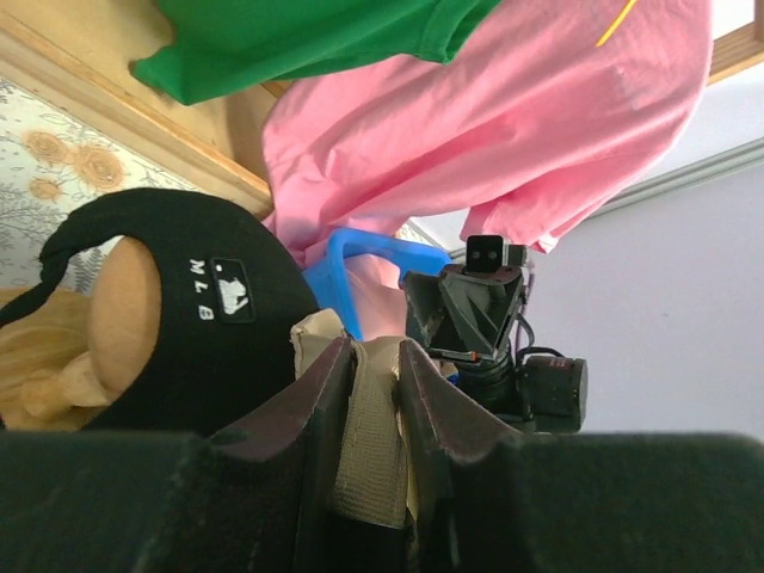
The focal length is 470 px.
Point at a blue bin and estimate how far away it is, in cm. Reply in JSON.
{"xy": [327, 279], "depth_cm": 46.6}
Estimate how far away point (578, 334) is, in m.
0.90
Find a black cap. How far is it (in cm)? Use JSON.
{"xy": [236, 291], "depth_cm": 19.6}
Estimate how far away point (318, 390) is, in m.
0.10
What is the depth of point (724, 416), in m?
0.73
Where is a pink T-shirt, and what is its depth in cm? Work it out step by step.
Position in the image: (527, 131)
Edge pixels: (264, 141), (690, 115)
Size in the image = √((690 − 264)² + (141 − 115)²) = 427 px
Physical size ≈ 43.0 cm
Depth = focal length × physical size ÷ size in the image = 470 × 43.0 ÷ 427 = 47.3 cm
